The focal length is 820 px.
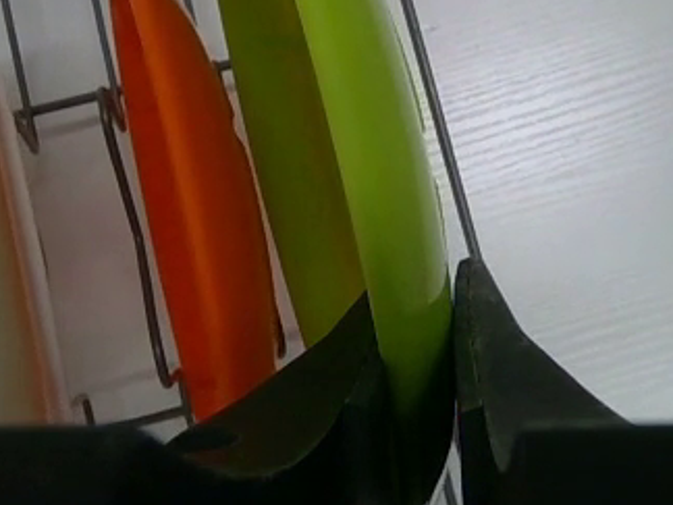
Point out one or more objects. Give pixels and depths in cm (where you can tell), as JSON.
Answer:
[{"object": "orange plate", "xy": [192, 208], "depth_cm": 16.4}, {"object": "lime-green plate", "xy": [306, 63]}]

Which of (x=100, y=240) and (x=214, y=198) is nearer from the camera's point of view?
(x=214, y=198)

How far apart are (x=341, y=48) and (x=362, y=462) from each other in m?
0.050

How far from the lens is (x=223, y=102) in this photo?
0.584ft

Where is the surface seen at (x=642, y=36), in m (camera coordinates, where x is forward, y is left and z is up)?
(0.296, -0.117, 0.082)

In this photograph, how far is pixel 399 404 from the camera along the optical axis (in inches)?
4.12

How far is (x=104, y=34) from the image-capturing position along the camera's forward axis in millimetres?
306

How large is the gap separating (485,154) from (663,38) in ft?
0.275

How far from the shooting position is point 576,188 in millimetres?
298

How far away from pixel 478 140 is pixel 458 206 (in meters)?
0.026

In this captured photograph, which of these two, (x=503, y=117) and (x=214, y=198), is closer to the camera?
(x=214, y=198)

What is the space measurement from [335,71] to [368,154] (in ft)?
0.036

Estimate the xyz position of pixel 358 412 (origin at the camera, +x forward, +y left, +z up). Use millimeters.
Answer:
(83, -2, -15)

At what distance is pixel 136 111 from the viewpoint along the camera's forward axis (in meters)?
0.174

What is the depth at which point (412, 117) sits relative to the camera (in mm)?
107

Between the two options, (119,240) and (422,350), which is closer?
(422,350)

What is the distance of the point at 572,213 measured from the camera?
0.977ft

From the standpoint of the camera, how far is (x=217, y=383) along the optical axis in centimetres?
16.8
